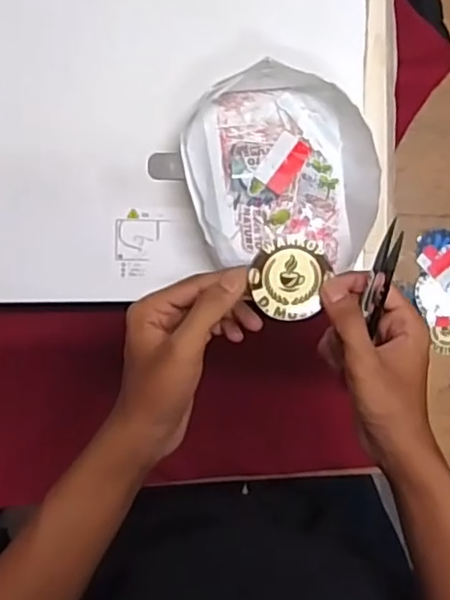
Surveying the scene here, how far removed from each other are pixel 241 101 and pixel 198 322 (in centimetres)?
25.2

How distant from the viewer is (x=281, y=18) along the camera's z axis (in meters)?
0.572

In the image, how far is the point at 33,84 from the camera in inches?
22.89

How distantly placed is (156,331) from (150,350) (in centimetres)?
1.8

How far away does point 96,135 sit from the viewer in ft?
1.905

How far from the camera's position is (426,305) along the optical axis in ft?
2.426

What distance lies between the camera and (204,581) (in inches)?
16.13

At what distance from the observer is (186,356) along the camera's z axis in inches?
16.42

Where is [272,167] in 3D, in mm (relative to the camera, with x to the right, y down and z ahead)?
(44, -118, 559)

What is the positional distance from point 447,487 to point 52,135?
0.439 metres

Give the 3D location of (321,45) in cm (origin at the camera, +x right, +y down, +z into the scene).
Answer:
(9.1, -23.5, 57.3)

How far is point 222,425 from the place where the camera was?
735 mm

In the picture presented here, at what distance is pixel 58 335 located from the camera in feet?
2.235

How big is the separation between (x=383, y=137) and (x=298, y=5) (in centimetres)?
14.4

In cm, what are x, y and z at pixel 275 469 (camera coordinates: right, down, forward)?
(6.3, 19.8, 74.6)

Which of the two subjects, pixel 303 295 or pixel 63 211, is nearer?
pixel 303 295

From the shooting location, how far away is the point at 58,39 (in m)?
0.585

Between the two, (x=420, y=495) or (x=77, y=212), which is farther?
(x=77, y=212)

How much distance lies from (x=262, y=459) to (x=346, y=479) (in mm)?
121

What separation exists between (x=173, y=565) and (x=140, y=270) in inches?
9.95

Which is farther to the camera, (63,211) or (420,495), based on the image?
(63,211)
